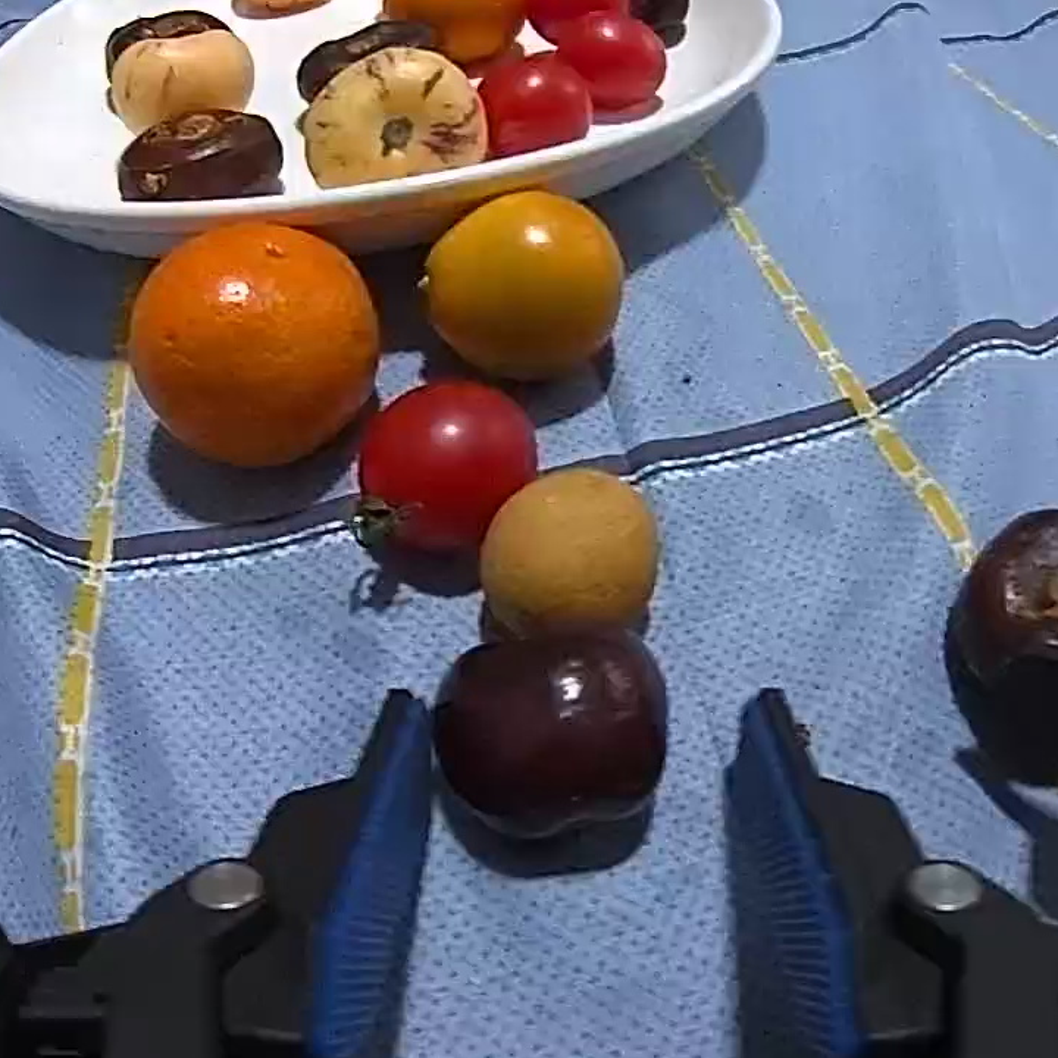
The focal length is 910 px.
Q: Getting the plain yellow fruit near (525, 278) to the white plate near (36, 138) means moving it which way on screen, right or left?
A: Left.
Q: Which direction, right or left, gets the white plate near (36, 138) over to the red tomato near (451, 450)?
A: Right.
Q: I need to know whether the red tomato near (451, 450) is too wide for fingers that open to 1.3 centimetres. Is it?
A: Yes.
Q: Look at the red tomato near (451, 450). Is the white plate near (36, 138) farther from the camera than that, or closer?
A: Farther.
